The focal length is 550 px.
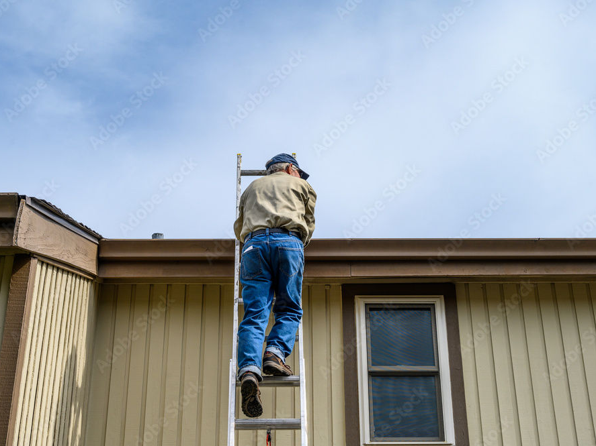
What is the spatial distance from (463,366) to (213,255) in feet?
7.82

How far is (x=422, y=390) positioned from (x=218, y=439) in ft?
5.82

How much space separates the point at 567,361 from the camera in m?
4.84

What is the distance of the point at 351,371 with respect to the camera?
4.77 meters

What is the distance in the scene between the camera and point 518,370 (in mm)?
4798

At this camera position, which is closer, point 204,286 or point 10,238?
point 10,238

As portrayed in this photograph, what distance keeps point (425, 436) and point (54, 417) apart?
2952 mm

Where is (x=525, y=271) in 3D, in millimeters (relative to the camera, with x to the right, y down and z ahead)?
(2023, 430, 4890)

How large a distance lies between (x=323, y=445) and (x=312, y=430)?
0.15m

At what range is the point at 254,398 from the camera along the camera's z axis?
3197mm

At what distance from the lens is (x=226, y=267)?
4.84m

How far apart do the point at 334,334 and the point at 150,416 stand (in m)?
1.70

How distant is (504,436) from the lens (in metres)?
4.59

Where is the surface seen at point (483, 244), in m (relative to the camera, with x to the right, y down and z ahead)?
(1.62, 0.19, 4.81)

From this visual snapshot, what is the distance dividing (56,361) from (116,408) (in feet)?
2.45

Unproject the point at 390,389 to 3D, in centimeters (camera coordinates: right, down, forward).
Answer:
(80, 145, 479)

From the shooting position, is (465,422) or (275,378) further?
(465,422)

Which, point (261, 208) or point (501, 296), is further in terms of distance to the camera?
point (501, 296)

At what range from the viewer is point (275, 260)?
147 inches

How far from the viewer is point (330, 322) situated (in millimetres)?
4942

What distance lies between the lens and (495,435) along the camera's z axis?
4.59 metres
